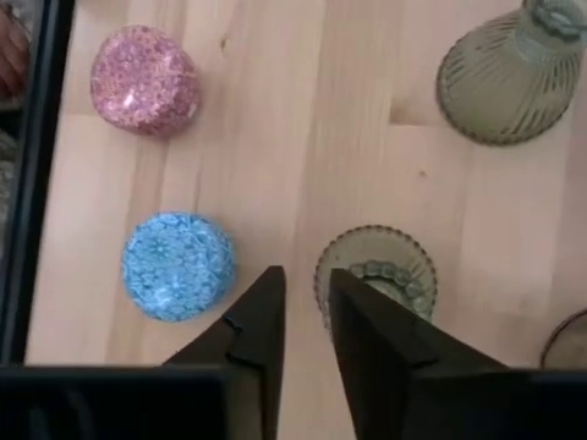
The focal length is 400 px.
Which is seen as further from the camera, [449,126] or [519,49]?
[449,126]

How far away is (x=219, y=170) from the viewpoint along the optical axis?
25.5cm

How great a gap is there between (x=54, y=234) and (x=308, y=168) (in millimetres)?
190

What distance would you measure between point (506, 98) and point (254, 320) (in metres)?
0.173

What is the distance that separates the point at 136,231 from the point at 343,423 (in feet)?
0.538

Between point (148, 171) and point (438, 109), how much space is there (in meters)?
0.187

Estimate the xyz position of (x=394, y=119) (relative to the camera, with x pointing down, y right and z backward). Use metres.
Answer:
(-0.059, 0.059, -0.235)

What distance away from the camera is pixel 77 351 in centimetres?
26.9

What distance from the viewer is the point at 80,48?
0.922 ft

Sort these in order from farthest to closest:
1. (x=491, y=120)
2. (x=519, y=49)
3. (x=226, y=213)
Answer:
1. (x=226, y=213)
2. (x=491, y=120)
3. (x=519, y=49)

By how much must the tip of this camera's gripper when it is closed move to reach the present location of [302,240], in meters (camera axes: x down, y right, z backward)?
(-0.006, 0.000, -0.132)

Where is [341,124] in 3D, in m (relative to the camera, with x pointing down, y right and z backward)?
(-0.058, 0.029, -0.241)

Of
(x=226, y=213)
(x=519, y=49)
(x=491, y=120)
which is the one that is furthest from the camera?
(x=226, y=213)

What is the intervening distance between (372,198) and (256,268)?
8.2cm

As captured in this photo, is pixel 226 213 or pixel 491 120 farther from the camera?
pixel 226 213

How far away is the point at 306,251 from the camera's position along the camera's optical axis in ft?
0.792

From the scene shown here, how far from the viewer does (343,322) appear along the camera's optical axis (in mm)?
93

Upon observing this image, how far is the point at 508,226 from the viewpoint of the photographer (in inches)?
8.70

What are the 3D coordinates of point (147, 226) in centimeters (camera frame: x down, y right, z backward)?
(0.4, -8.3, -22.1)

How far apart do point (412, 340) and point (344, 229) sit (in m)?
0.171

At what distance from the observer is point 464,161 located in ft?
0.744

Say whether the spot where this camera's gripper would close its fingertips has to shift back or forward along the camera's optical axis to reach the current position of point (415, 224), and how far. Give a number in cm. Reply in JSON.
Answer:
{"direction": "forward", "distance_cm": 12.1}

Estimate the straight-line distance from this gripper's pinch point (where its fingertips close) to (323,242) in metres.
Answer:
0.131

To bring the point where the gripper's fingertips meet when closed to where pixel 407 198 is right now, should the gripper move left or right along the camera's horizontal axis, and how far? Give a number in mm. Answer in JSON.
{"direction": "right", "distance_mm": 60}

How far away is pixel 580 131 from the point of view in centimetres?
21.7

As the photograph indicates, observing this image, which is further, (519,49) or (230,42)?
(230,42)

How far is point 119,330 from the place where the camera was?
26.3 cm
